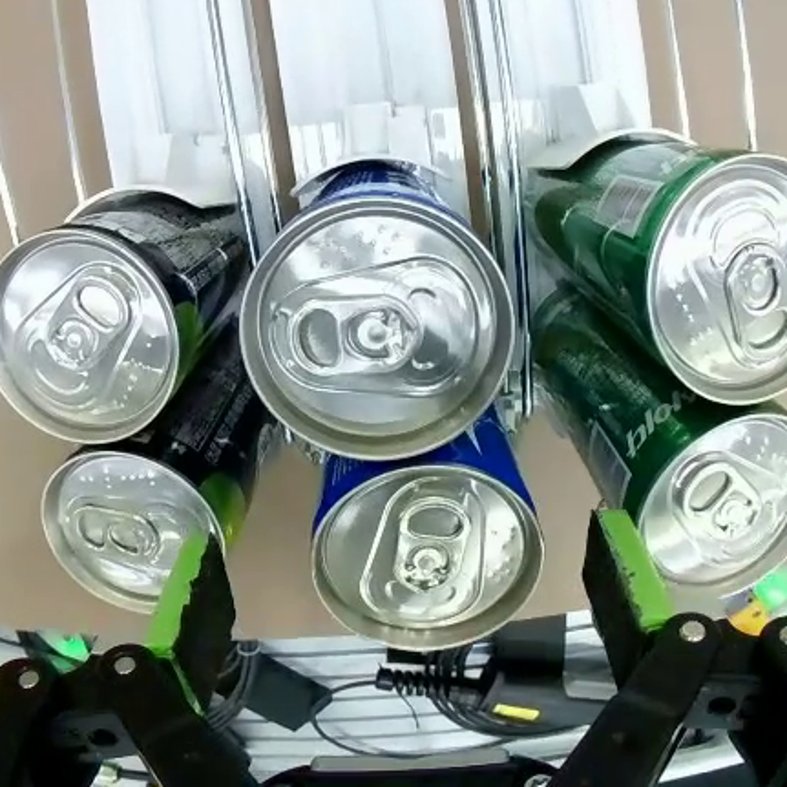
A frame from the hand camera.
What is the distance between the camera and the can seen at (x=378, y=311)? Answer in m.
Approx. 0.123 m.
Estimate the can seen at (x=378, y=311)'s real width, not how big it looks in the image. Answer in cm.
Approx. 5.1 cm.
